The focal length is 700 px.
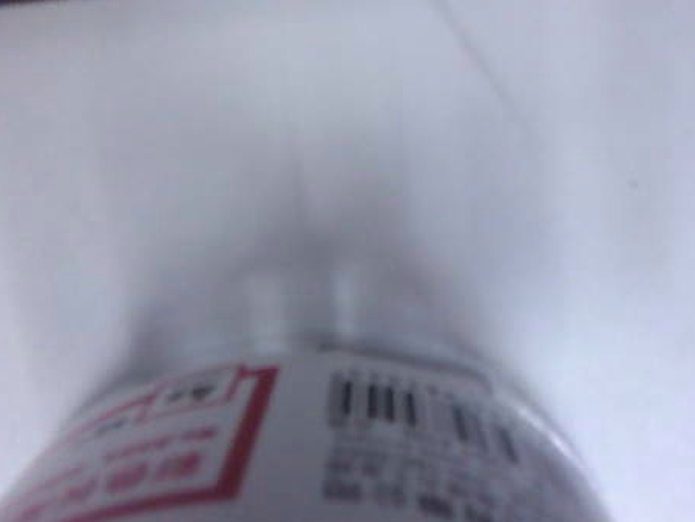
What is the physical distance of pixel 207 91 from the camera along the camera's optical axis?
0.092 metres

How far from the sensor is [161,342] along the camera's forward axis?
102 millimetres

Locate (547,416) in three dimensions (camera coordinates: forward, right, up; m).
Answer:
(0.103, 0.030, -0.023)

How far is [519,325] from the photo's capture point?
0.099 metres

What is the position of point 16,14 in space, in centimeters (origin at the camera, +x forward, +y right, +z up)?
(9.1, -4.1, 3.1)

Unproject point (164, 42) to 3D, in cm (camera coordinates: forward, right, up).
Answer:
(9.1, -2.3, 2.8)

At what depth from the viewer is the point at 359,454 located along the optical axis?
0.080 m

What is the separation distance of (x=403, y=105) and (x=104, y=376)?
0.185 ft

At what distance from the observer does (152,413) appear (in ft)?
0.305

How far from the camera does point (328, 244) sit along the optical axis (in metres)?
0.097

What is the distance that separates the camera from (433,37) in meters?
0.089

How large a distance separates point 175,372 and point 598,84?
0.231ft

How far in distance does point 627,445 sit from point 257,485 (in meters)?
0.059

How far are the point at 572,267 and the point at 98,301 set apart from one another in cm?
6.6

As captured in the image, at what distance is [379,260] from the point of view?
3.84 inches

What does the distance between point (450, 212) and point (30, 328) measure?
0.060 metres

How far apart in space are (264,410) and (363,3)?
52mm

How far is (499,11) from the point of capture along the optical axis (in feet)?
0.289
